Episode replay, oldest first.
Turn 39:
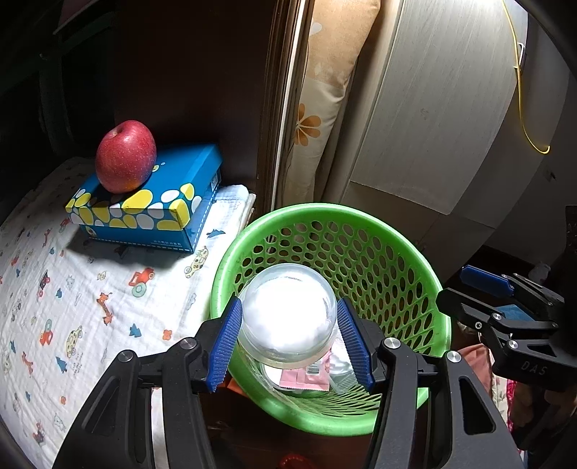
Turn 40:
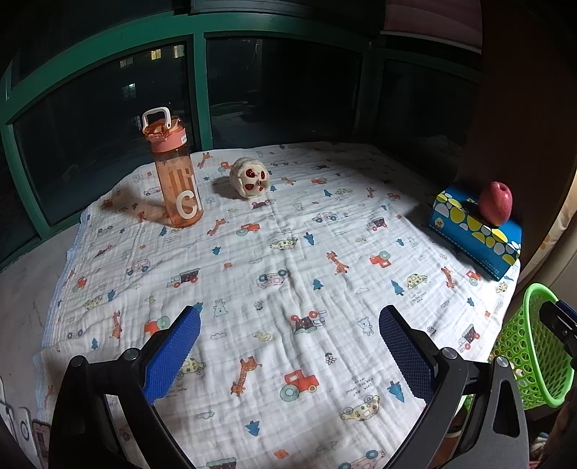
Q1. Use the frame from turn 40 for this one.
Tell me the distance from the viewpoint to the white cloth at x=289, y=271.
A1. The white cloth at x=289, y=271 sits about 33.8 cm away.

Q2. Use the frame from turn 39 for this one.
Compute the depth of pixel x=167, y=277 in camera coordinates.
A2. Pixel x=167, y=277 sits about 24.7 cm away.

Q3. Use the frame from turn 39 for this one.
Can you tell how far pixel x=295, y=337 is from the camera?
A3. Around 11.8 cm.

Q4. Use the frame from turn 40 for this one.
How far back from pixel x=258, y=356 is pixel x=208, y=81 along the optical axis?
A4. Just about 20.0 cm.

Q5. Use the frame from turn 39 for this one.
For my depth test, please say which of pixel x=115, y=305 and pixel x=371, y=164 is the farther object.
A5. It's pixel x=371, y=164.

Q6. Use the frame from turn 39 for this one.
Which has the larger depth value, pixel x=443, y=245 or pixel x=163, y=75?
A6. It's pixel x=443, y=245.

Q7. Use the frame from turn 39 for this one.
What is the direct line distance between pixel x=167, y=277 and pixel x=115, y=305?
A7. Best guess: 8.4 cm.

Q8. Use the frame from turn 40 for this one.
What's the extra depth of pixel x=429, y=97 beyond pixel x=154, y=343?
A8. Pixel x=429, y=97 is farther by 43.3 cm.

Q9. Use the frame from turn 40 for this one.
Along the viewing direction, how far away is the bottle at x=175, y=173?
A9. Maybe 33.8 cm.

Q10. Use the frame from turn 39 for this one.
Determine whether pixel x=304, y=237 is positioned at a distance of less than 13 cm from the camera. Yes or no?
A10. No

